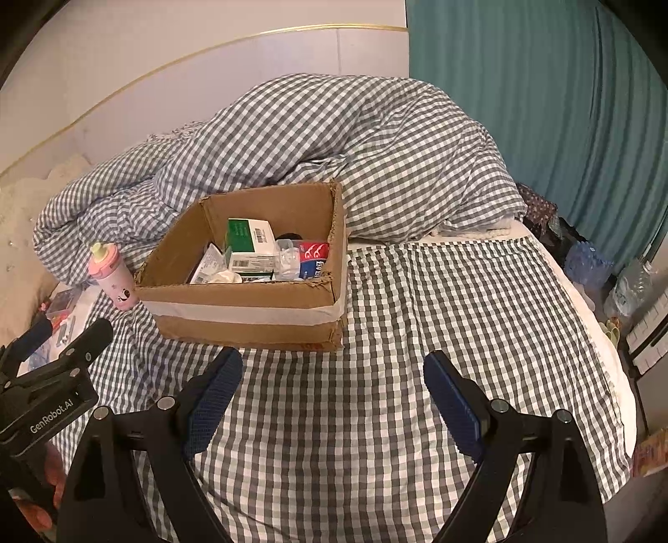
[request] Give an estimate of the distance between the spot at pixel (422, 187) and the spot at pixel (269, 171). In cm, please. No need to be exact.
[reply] It's about 27cm.
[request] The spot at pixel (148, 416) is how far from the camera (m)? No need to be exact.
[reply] Around 0.06m.
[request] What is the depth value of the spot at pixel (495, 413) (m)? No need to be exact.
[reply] 0.06m from the camera.
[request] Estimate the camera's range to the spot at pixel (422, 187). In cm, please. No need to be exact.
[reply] 41cm.
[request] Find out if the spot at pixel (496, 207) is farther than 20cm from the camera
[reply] Yes
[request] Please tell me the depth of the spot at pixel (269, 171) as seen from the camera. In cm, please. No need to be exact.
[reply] I'd say 40cm.
